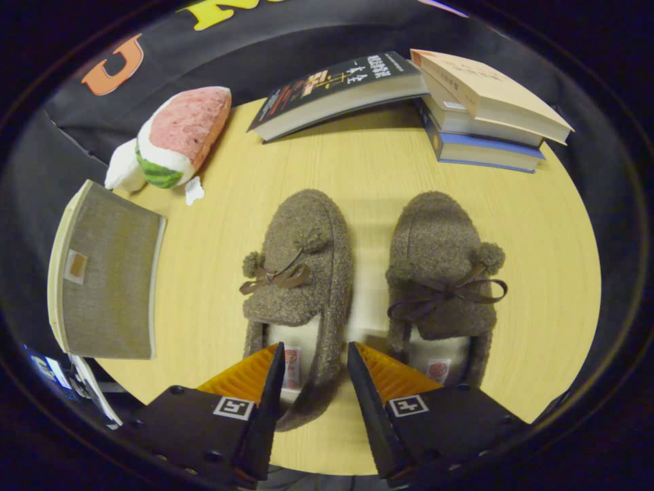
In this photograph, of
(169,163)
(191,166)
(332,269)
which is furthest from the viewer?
(191,166)

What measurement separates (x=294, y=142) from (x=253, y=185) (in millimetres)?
105

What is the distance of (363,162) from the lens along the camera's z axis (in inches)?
10.33

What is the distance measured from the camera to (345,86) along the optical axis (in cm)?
20.3

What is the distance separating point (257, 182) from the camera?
0.946 ft

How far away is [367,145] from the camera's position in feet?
0.896

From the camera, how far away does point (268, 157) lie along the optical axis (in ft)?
0.999

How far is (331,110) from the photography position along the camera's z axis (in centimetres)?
23.7

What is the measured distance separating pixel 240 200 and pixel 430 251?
249 millimetres

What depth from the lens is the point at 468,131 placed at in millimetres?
192

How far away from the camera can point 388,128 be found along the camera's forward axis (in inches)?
10.99

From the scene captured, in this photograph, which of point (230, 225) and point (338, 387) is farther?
point (230, 225)

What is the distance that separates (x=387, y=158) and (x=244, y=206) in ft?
0.668

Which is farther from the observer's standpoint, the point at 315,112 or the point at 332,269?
the point at 315,112

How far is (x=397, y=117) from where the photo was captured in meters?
0.285

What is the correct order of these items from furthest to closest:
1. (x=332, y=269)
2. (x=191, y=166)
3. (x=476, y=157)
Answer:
(x=191, y=166) → (x=476, y=157) → (x=332, y=269)

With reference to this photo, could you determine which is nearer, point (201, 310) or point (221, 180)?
point (201, 310)

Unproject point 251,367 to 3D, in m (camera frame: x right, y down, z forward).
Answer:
(-0.042, 0.079, 0.101)

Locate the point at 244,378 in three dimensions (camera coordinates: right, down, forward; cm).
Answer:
(-4.2, 7.8, 8.7)

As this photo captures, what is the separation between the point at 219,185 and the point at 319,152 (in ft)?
0.544

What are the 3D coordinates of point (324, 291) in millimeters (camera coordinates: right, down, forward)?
(-2, 36, 148)

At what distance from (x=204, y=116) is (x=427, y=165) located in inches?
14.89

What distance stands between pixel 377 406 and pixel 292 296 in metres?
0.098
